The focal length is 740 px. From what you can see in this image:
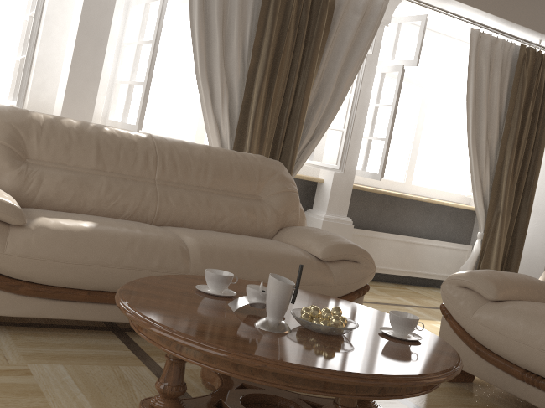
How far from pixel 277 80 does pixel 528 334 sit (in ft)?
7.99

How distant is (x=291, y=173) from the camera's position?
16.4 feet

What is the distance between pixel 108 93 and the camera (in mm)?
5278

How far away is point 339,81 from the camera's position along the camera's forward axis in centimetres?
525

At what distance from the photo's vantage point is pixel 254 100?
4.77 meters

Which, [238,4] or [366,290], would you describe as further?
[238,4]

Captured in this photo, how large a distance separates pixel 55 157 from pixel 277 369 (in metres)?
2.04

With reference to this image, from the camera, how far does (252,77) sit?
4811 mm

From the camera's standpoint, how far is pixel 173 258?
130 inches

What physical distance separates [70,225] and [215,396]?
1.03 metres

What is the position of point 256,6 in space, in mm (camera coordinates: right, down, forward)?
(-102, -1296, 4807)

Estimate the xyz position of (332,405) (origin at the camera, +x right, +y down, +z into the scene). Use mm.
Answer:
(214, 717, 2689)

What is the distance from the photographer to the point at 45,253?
3012mm

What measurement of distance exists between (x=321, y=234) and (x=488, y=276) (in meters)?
0.88

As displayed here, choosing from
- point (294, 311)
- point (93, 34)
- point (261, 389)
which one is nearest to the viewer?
point (294, 311)

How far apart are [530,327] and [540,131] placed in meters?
3.35

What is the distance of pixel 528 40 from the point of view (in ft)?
19.5

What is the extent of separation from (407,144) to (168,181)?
3.38m

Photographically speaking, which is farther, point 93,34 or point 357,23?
point 357,23

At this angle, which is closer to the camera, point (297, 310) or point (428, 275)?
point (297, 310)

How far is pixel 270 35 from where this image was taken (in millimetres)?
4760

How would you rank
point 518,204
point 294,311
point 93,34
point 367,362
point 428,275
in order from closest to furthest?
point 367,362
point 294,311
point 93,34
point 518,204
point 428,275

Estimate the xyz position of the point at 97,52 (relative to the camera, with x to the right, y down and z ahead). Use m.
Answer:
(-1.11, -0.97, 4.72)
